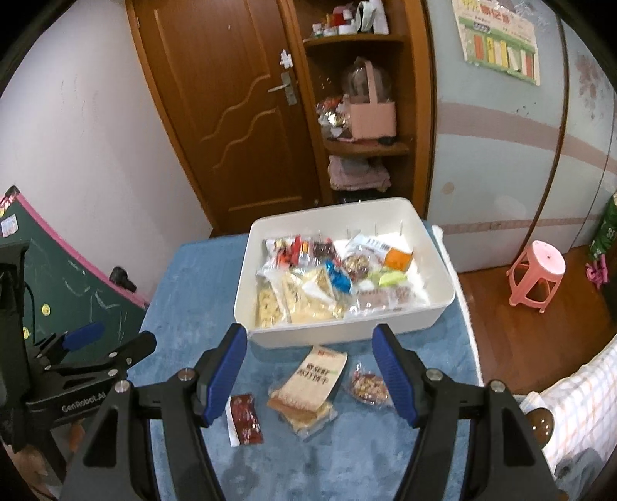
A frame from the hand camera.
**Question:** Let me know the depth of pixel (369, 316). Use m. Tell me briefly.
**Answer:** Around 0.277 metres.

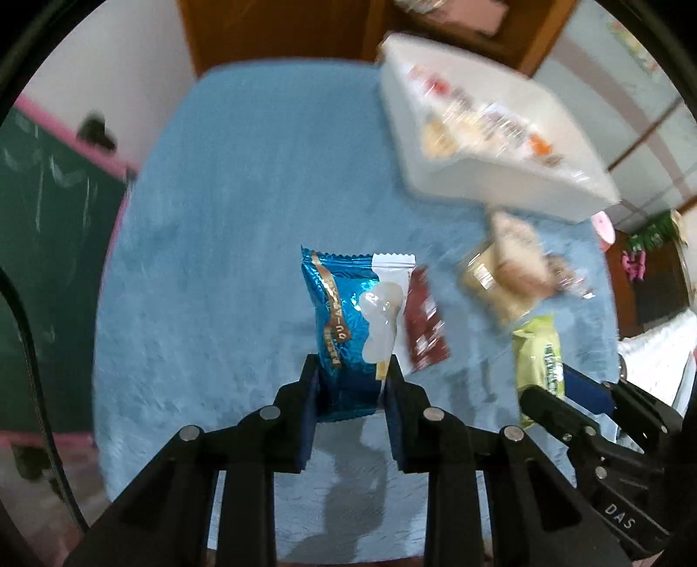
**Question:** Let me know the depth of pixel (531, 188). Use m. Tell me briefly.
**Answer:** Around 0.178 metres.

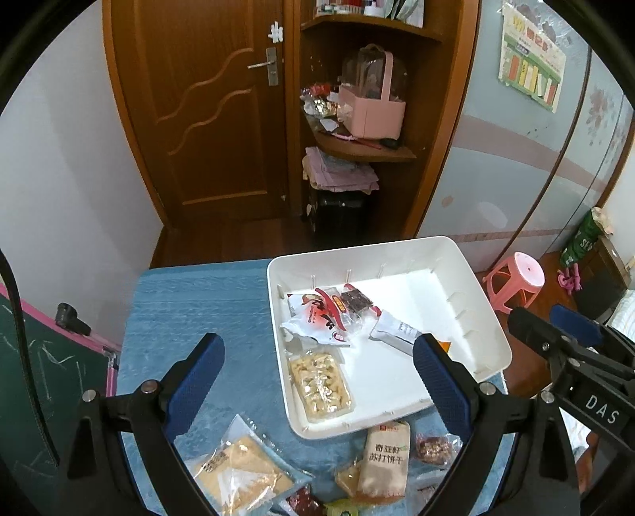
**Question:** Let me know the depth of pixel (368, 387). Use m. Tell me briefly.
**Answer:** Around 0.306 metres.

